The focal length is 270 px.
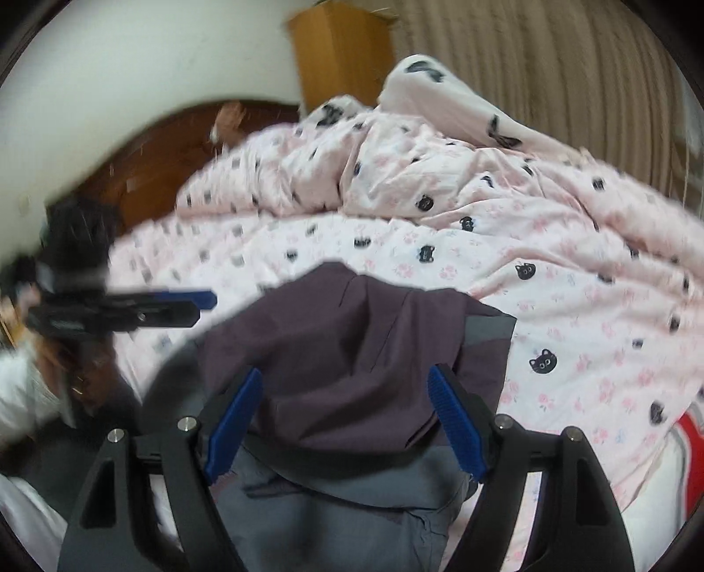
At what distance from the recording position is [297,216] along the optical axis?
67.4 cm

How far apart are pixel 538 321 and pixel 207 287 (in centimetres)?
52.9

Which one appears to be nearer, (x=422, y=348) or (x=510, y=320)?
(x=422, y=348)

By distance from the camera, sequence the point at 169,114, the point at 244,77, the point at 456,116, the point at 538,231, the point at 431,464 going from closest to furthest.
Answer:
the point at 431,464 < the point at 538,231 < the point at 456,116 < the point at 169,114 < the point at 244,77

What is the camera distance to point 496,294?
1.017ft

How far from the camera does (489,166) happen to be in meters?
0.424

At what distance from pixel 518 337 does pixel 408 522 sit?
0.224 metres

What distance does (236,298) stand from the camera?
16.12 inches

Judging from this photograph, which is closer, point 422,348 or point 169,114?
point 422,348

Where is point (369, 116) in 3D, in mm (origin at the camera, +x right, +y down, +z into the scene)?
(57, -415, 525)

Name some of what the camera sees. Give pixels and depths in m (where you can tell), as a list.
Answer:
- cabinet [343, 53]
- wooden headboard [167, 145]: 1.091 m

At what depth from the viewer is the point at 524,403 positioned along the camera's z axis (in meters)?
0.197

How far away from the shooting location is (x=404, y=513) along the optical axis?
0.445ft

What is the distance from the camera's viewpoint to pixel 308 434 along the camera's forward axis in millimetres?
154

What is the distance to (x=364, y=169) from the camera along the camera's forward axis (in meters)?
0.493

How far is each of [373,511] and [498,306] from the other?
263 mm

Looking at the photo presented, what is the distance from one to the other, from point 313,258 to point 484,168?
37.4cm

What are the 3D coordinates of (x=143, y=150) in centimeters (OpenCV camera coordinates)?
(-108.4, -78.4, 99.3)
